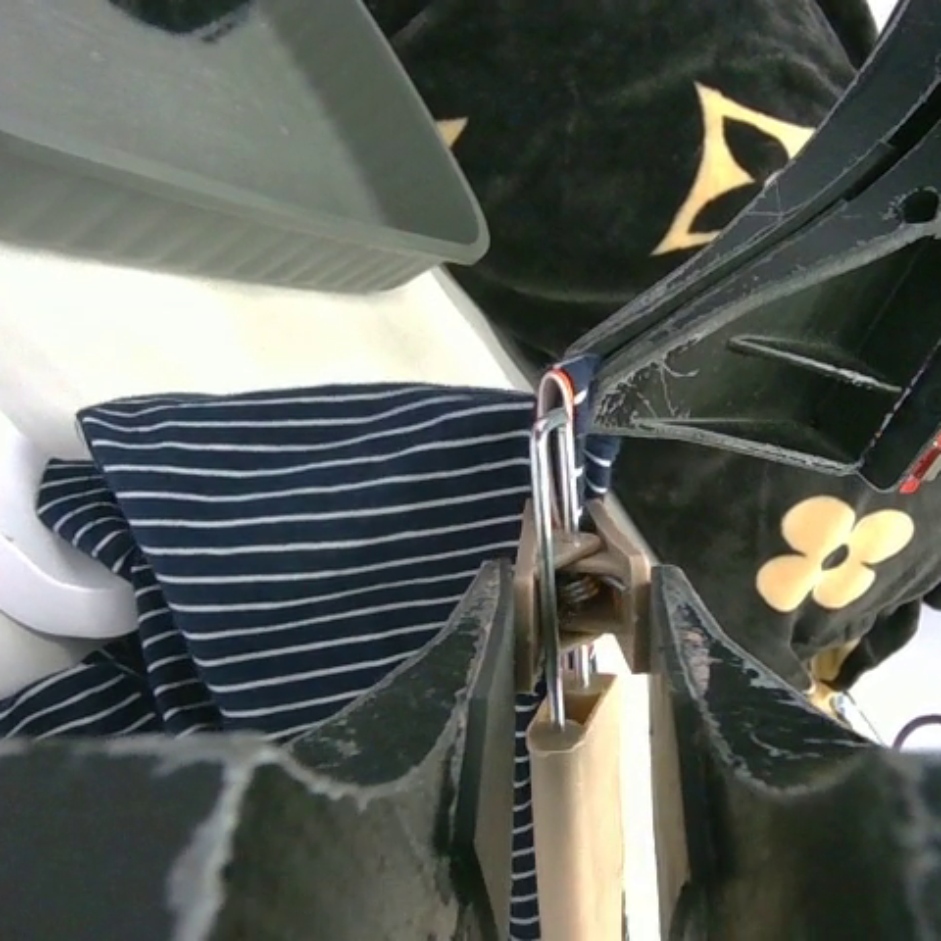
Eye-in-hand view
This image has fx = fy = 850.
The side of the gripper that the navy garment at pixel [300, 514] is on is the left.
